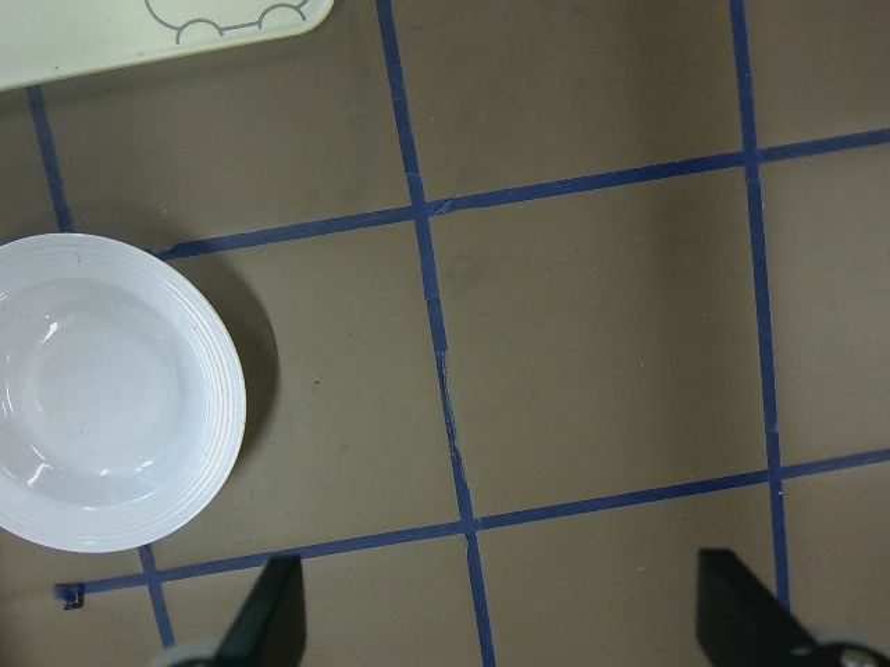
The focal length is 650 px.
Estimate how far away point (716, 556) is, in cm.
14.1
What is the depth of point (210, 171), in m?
0.453
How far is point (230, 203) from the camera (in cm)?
45.7
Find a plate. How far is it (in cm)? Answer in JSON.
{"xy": [121, 381], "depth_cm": 46.8}
